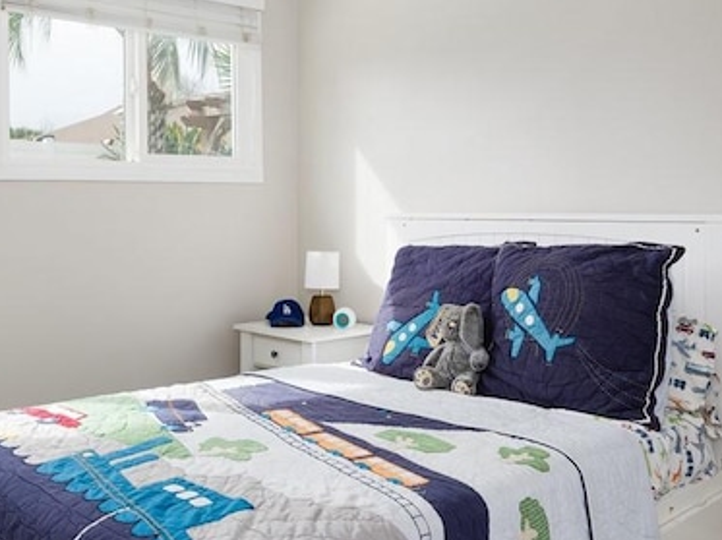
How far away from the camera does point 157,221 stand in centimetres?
383

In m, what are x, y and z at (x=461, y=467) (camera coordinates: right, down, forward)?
(0.23, 0.45, 2.02)

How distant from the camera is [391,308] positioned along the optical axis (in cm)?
312

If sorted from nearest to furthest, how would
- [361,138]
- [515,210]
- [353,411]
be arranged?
[353,411]
[515,210]
[361,138]

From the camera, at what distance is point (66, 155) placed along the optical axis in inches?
141

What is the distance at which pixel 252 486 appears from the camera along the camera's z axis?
1845 mm

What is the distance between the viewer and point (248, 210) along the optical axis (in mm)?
4205

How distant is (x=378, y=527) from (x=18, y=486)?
0.80m

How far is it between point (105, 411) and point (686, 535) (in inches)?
66.9

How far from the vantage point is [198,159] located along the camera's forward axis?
403 cm

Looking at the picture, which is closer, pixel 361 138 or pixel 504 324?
pixel 504 324

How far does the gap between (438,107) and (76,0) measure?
1.60 m

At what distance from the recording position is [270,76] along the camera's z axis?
168 inches

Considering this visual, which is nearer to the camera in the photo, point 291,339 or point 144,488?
point 144,488

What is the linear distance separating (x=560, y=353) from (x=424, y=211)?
51.9 inches

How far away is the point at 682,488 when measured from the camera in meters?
2.58

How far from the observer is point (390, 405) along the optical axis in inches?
102

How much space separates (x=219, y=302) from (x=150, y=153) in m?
0.78

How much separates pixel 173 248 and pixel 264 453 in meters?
1.99

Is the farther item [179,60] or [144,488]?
[179,60]

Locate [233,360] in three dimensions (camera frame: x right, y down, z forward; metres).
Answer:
(-0.62, 0.44, 4.17)

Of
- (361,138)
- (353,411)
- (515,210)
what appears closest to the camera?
(353,411)

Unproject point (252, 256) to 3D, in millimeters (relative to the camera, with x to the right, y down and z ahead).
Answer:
(-537, -69, 4229)
